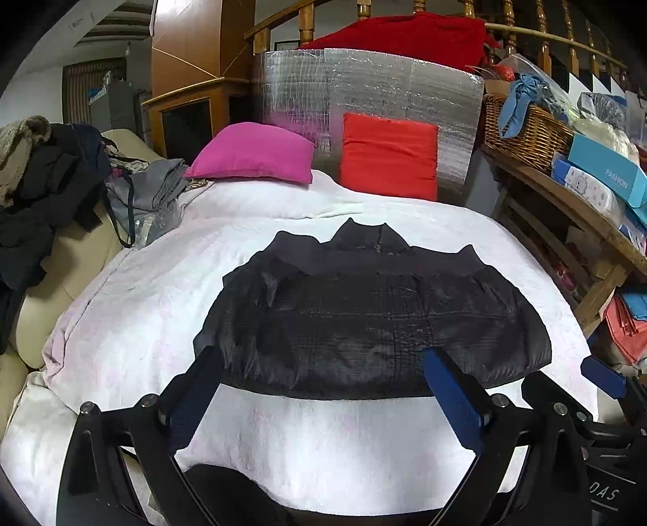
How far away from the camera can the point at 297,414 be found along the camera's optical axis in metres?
0.263

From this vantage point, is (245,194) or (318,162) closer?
(245,194)

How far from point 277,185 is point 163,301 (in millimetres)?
449

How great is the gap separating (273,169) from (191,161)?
0.547 m

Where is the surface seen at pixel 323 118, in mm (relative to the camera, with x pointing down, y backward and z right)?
(-671, -894, 6)

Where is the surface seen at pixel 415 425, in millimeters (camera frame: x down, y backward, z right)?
(181, -250, 113)

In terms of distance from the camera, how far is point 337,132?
3.041 ft

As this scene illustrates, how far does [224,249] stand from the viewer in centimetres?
51.7

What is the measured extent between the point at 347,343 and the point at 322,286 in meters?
0.104

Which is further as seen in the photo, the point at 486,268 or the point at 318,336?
the point at 486,268

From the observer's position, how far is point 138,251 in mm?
536

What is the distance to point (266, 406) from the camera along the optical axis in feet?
0.882

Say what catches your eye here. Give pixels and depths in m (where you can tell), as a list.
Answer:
- pink pillow (255,154): 0.622 m
- black quilted jacket (376,315): 0.303 m
- wooden table (574,210)
- silver foil mat (403,88): 0.749 m
- wicker basket (525,129)
- red cushion (388,155): 0.827 m

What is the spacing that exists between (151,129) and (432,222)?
117.8 cm

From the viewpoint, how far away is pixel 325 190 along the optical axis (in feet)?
2.301

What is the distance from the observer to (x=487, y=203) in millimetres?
1013

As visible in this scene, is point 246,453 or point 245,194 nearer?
point 246,453

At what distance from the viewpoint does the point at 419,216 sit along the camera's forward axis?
0.679 meters
